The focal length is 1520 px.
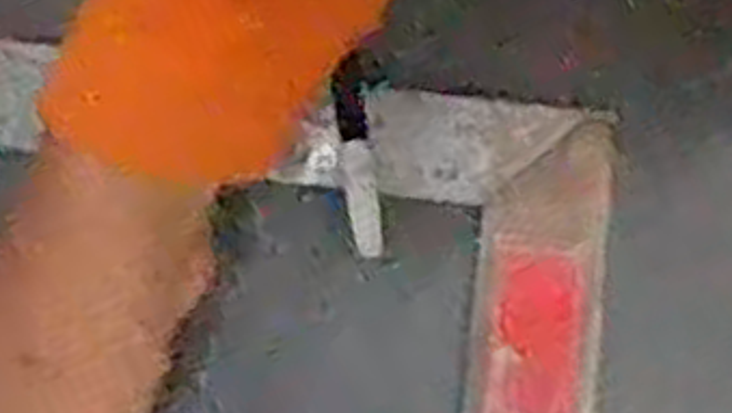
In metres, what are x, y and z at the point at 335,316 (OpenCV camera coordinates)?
(-0.010, 0.035, 0.488)

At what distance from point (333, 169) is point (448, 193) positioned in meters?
0.039

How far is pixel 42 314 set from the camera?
14.83 inches

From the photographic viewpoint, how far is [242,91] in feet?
1.234

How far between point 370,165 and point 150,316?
0.125 metres

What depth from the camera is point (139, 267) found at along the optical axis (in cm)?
38.5

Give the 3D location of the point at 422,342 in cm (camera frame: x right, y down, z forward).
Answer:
(1.8, 4.3, 49.1)

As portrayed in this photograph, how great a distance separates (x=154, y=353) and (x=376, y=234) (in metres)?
0.118

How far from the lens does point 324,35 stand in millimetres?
377

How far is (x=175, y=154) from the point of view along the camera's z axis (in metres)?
0.377

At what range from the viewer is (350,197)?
0.495m

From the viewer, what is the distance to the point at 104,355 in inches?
15.19

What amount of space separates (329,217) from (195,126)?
123 millimetres

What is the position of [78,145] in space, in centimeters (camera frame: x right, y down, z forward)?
(-6.9, -1.5, 36.9)

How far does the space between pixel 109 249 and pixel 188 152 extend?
3.1 cm

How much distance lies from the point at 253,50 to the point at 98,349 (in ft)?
0.277

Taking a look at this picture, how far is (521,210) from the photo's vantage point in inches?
19.53

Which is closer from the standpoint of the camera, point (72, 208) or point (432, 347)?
point (72, 208)

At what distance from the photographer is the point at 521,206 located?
49.6cm

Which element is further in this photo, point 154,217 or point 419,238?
point 419,238
